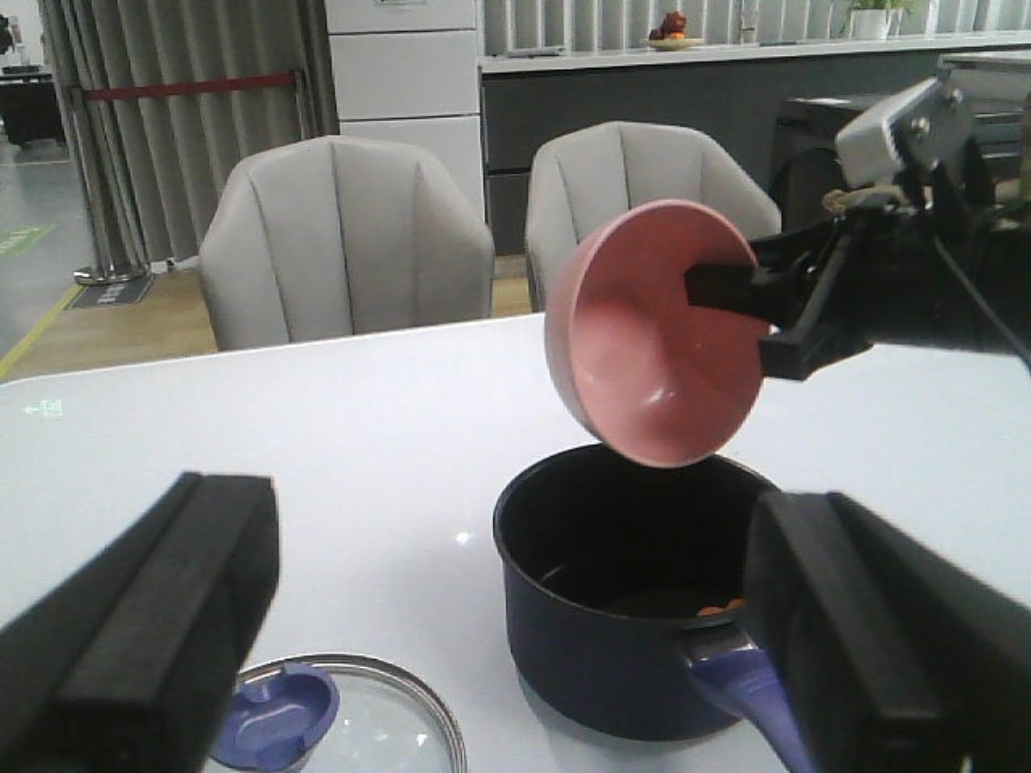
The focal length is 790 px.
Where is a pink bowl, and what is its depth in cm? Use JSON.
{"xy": [656, 371], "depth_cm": 43.3}
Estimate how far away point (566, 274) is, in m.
0.374
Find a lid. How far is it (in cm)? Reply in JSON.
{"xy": [392, 725], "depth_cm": 42.4}
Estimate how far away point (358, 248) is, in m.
1.314
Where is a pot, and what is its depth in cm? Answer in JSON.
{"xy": [617, 548], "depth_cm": 52.7}
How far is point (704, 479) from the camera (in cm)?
48.0
